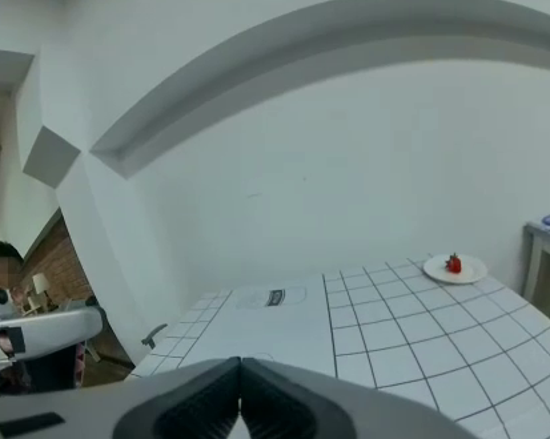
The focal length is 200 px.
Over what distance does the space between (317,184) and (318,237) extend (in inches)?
6.87

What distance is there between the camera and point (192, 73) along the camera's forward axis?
55.8 cm

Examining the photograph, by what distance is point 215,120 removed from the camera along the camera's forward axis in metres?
0.68

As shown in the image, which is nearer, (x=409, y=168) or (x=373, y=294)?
(x=373, y=294)

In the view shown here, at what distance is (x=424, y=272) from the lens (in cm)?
44.4

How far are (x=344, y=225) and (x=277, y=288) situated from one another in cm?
29.6

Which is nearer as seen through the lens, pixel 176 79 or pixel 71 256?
pixel 176 79

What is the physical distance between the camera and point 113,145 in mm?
717

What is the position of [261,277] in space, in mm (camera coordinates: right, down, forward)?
(-48, 221, 746)

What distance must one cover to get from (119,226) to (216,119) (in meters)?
0.60

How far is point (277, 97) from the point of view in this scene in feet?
2.07

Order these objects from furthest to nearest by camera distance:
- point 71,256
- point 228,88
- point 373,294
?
point 71,256
point 228,88
point 373,294

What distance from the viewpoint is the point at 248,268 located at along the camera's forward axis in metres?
0.75

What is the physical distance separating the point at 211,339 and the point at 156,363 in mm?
134

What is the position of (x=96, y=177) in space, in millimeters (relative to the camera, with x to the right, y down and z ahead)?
(-739, -212, 660)

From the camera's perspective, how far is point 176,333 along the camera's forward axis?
16.58 inches

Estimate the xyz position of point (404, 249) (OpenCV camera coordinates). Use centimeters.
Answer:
(43.2, 8.5, 62.3)

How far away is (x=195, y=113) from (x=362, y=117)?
0.57 m

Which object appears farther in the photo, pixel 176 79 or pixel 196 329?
pixel 176 79

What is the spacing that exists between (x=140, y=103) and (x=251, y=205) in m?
0.54

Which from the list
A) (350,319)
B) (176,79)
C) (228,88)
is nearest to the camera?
(350,319)

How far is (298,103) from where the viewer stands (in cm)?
62.1

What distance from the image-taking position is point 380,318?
331mm
